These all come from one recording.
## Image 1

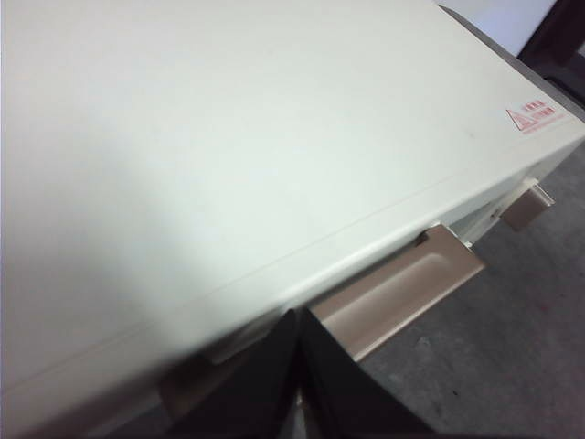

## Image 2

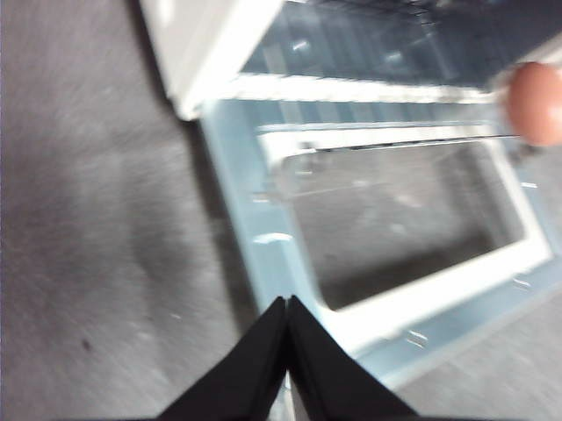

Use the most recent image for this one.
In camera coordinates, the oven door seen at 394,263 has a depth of 0.294 m.
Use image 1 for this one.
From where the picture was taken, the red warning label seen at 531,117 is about 0.239 m away.
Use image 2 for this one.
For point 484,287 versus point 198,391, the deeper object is point 484,287.
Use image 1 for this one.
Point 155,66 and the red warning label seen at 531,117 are 0.203 m apart.
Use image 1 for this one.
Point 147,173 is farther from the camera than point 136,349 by 0.033 m.
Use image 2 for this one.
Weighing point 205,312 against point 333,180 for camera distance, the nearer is point 205,312.
